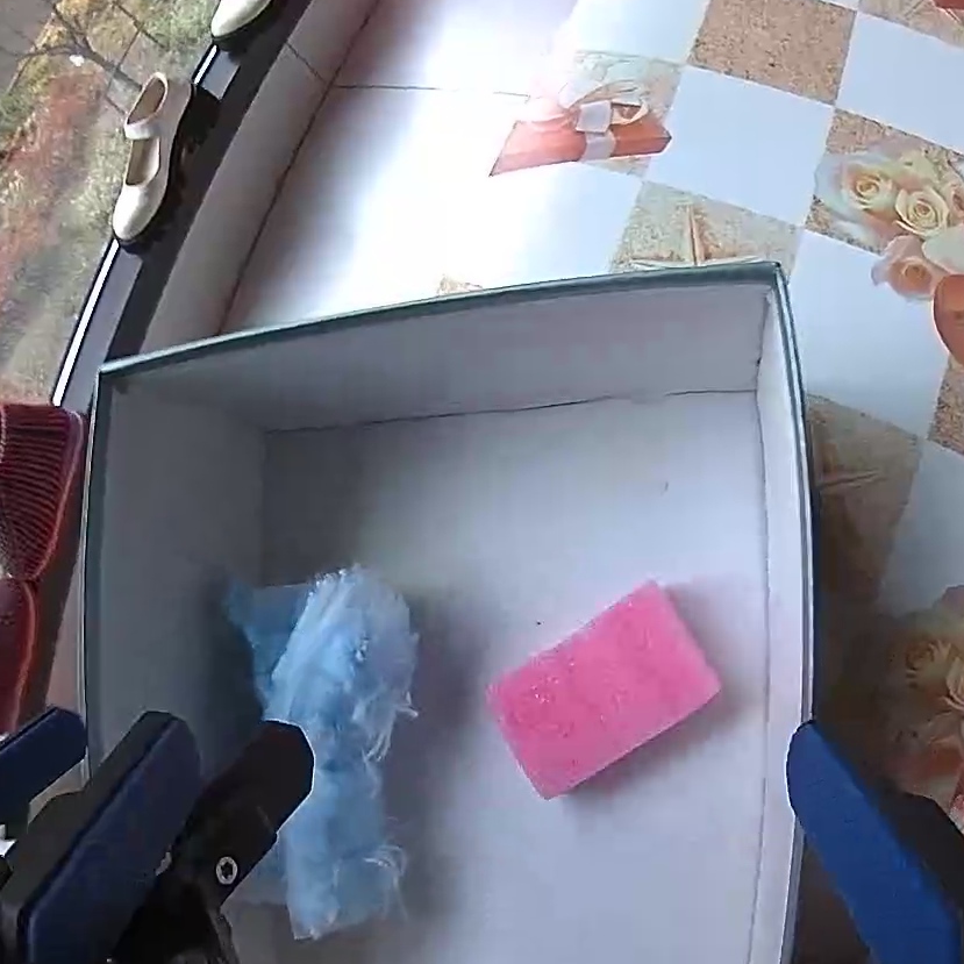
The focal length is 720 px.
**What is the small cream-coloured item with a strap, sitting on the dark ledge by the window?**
A shoe

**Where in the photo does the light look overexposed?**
On the pale surface near the top, by the window

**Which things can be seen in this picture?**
An open box holding a pink sponge and a fluffy blue cloth, a checkered surface printed with roses, cream shoes by a window, a dark red object and blue-and-black gripper parts.

**Could you tell me how long the pink sponge near column 605, row 686 is in the real world? (Unit: inches) A rough figure will do. Number only.**
3

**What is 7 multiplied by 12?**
84

**I want to know how far the pink sponge near column 605, row 686 is from the camera. (Unit: inches) A rough figure will do. Number only.**
9

